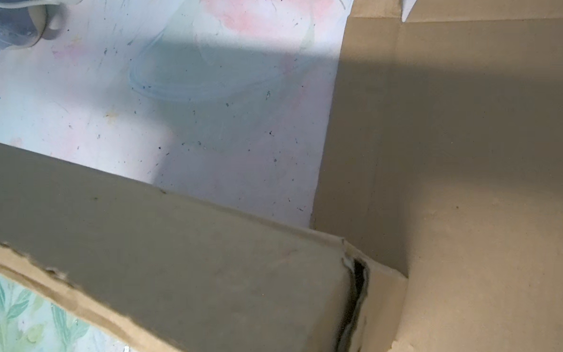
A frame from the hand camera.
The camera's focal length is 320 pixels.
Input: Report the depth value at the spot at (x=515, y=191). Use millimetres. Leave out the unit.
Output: 214
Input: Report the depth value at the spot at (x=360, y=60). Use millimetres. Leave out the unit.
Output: 286
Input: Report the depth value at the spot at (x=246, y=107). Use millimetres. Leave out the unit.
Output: 334
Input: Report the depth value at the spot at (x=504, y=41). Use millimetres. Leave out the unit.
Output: 236
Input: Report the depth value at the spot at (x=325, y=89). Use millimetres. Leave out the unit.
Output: 298
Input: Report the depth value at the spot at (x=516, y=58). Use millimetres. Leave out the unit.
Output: 230
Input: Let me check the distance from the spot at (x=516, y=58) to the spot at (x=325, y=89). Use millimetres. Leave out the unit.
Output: 152
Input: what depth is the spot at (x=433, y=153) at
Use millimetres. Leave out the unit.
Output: 244
